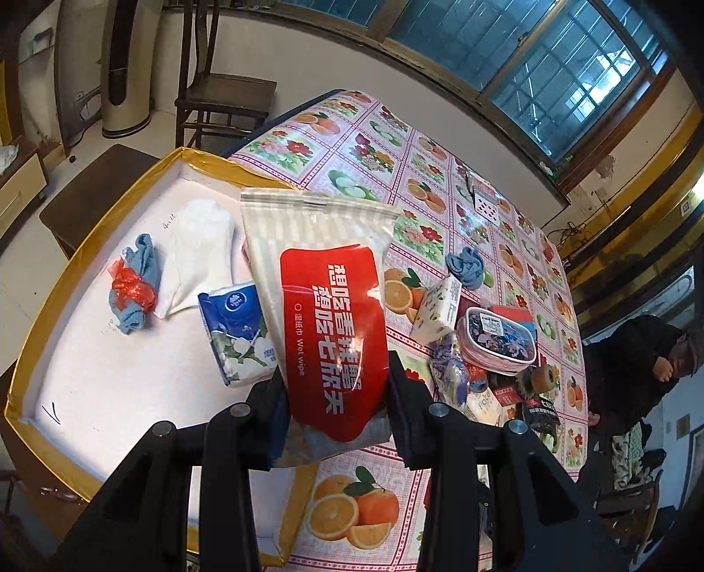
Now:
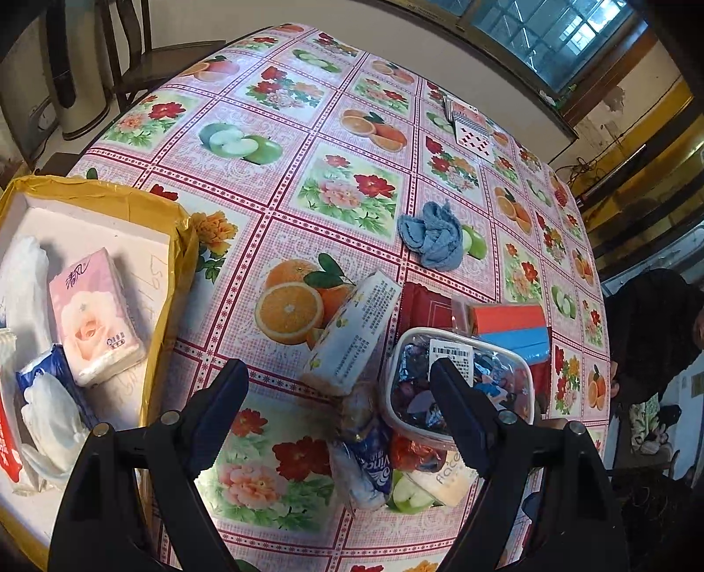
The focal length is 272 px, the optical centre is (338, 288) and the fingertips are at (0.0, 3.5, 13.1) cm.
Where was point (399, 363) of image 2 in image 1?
[469, 320]
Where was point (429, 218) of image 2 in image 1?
[466, 255]
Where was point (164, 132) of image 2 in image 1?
[303, 165]
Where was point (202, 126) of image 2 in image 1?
[328, 170]
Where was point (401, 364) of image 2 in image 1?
[470, 321]
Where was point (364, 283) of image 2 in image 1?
[446, 280]
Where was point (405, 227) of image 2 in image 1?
[451, 260]
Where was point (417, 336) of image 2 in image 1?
[471, 310]
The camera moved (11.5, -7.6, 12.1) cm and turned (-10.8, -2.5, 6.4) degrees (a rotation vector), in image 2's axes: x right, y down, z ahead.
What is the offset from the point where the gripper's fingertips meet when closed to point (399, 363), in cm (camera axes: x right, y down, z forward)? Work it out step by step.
Same point in image 1: (469, 320)
Lens distortion: small
Corrected for the turn = (469, 320) rotated by (10.8, 2.5, -6.4) degrees = (484, 253)
Disparity in y = 253 - 363 = -110 px
Pixels from centre = 253 - 288 = -35 px
Depth = (focal length * move down - pixels from centre * move ahead) / disparity = (272 * (-7.6) - (-35) * 12.1) / (-110) = (-2067.2 - (-423.5)) / (-110) = -1643.7 / (-110) = 14.9 cm
Right of the camera ~ 3.5 cm
Down from the camera ~ 4.3 cm
From the fingertips = (right, down, depth) - fingertips = (3.5, 4.3, 14.9) - (0.0, 3.5, 13.1) = (3.5, 0.8, 1.8) cm
Would the fingertips close on that exact spot? no
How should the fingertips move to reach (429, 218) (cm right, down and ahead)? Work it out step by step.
Same point in image 1: (466, 255)
Lens distortion: too large to triangulate
Depth by eye ~ 21.7 cm
Right of the camera ~ 7.8 cm
Down from the camera ~ -6.0 cm
From the fingertips = (right, down, depth) - fingertips = (7.8, -6.0, 21.7) - (0.0, 3.5, 13.1) = (7.8, -9.5, 8.6) cm
Would the fingertips close on that exact spot? no
